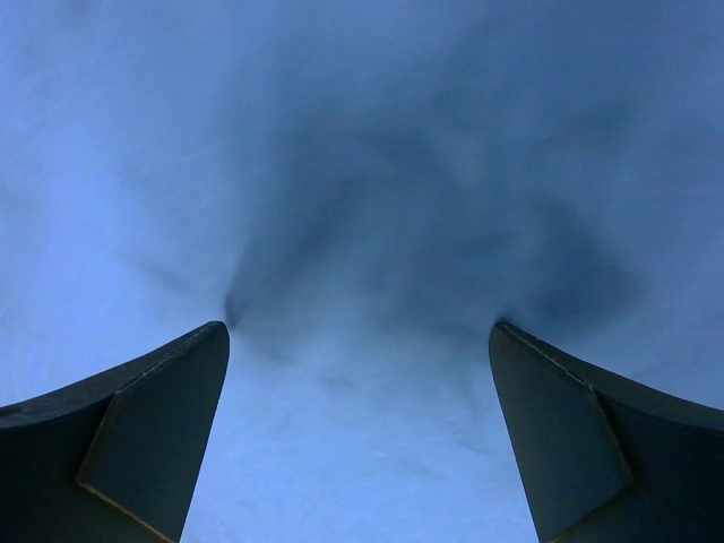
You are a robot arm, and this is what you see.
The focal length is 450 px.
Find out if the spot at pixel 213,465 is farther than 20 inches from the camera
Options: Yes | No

No

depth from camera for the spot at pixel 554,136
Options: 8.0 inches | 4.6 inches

4.6 inches

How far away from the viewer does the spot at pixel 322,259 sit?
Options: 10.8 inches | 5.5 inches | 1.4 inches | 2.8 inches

5.5 inches

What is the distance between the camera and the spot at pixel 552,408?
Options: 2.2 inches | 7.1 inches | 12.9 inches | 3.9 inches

3.9 inches

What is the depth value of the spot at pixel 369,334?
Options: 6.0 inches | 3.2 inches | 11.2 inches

6.0 inches

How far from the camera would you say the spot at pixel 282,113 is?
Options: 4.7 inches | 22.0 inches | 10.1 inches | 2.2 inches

4.7 inches

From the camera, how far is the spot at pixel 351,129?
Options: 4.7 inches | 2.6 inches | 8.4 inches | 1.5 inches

4.7 inches

